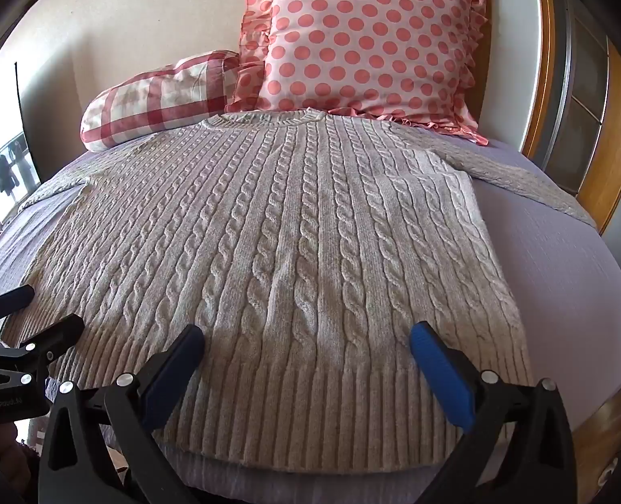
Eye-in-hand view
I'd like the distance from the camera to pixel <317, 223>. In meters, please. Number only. 0.174
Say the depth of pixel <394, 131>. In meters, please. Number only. 0.335
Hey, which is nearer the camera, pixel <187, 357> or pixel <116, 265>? pixel <187, 357>
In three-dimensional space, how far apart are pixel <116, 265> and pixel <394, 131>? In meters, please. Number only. 0.387
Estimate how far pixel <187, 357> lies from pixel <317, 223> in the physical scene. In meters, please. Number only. 0.121
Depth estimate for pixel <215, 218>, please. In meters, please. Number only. 0.180
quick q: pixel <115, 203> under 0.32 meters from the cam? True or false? true
